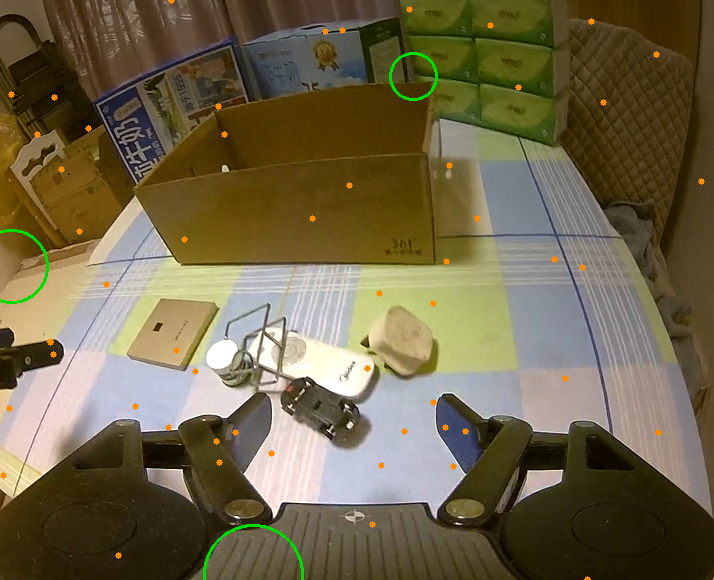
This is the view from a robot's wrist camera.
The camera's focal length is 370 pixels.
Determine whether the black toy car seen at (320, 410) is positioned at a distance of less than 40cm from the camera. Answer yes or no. yes
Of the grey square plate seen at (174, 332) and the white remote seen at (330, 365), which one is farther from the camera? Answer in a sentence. Checking the white remote seen at (330, 365) against the grey square plate seen at (174, 332), the farther from the camera turns out to be the grey square plate.
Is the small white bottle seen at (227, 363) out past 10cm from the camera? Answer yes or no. yes
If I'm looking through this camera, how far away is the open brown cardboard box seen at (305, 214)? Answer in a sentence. The depth at the open brown cardboard box seen at (305, 214) is 36.2cm.
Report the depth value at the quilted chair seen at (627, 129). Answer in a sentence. Seen from the camera, the quilted chair seen at (627, 129) lies at a depth of 59.1cm.
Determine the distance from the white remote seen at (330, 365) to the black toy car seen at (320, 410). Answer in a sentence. The white remote seen at (330, 365) and the black toy car seen at (320, 410) are 4.4cm apart.
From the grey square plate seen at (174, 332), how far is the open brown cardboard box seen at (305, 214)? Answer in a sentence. The distance separating the grey square plate seen at (174, 332) and the open brown cardboard box seen at (305, 214) is roughly 18.8cm.
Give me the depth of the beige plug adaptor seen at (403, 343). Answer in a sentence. The depth at the beige plug adaptor seen at (403, 343) is 28.2cm.
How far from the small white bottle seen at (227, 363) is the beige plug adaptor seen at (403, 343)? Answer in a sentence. A straight line from the beige plug adaptor seen at (403, 343) to the small white bottle seen at (227, 363) would be 14.6cm long.
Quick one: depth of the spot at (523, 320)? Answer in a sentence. The depth of the spot at (523, 320) is 31.4cm.
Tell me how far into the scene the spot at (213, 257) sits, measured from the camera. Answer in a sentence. Measured from the camera, the spot at (213, 257) is 44.1cm away.
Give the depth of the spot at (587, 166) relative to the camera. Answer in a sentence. Seen from the camera, the spot at (587, 166) lies at a depth of 67.3cm.
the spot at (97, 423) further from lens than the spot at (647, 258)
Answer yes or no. no
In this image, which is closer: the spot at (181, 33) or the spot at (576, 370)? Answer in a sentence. Of the two, the spot at (181, 33) and the spot at (576, 370), the one nearest the camera is the spot at (576, 370).
